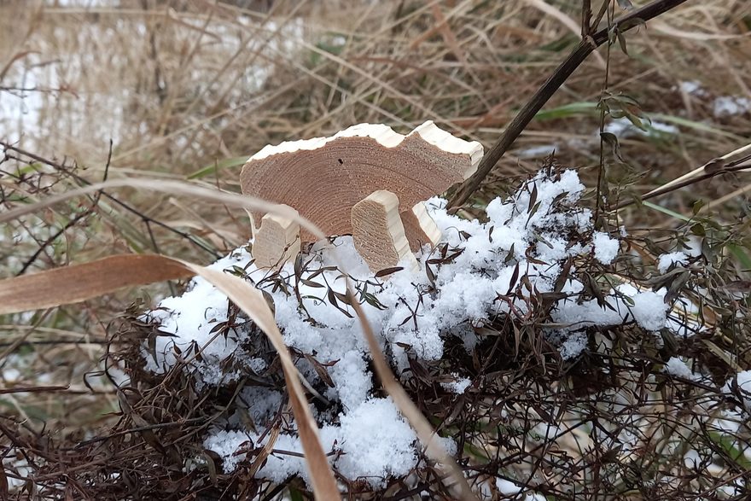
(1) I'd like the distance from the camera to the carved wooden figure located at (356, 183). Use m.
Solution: 0.394 meters
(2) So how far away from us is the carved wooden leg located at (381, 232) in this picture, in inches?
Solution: 15.0 inches
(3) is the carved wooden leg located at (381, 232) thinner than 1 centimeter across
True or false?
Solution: false
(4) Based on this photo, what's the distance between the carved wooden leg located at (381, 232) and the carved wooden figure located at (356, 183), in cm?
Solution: 2.8 centimeters
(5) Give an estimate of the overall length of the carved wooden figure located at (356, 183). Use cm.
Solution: 10.0 centimeters
